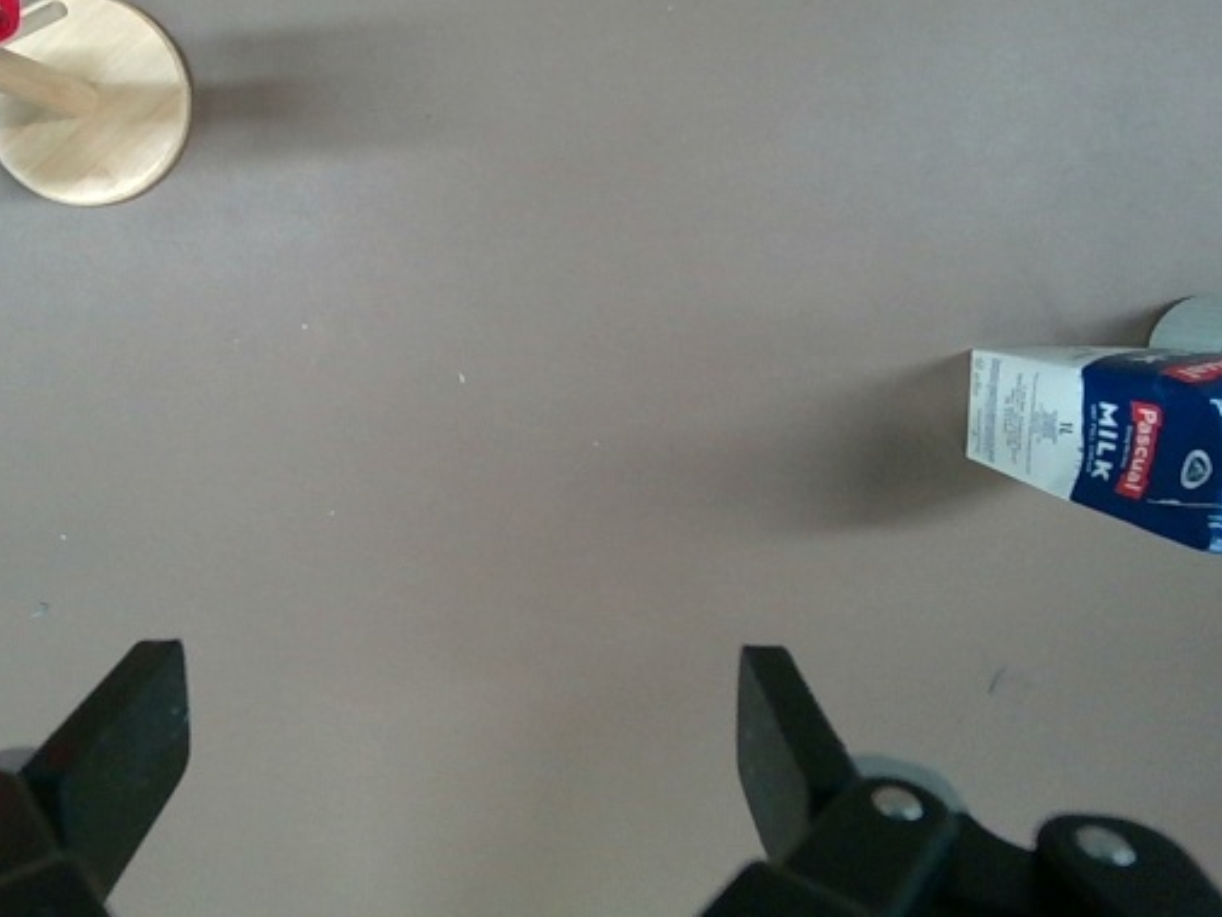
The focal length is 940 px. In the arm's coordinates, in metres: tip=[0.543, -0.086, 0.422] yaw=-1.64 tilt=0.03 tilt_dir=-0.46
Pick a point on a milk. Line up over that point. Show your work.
Milk: at (1131, 446)
Going straight down, the gripper lands at: (498, 403)
Gap right in the picture ≈ 0.309 m
Gap up in the picture ≈ -0.012 m
Picture right, in the arm's axes = (cos(yaw), sin(yaw)) = (cos(-1.64), sin(-1.64)) = (-0.069, -0.998)
Picture up, in the arm's axes = (-sin(yaw), cos(yaw)) = (0.998, -0.069)
Move = gap right · picture right + gap up · picture up = 0.309 · (-0.069, -0.998) + (-0.012) · (0.998, -0.069) = (-0.033, -0.308) m
Target = tip + move = (0.543, -0.086) + (-0.033, -0.308) = (0.510, -0.394) m
Distance to move = √((-0.033)² + (-0.308)²) = 0.310 m
Already lined up (within 0.02 m)? 0.310 ≥ 0.02, so no
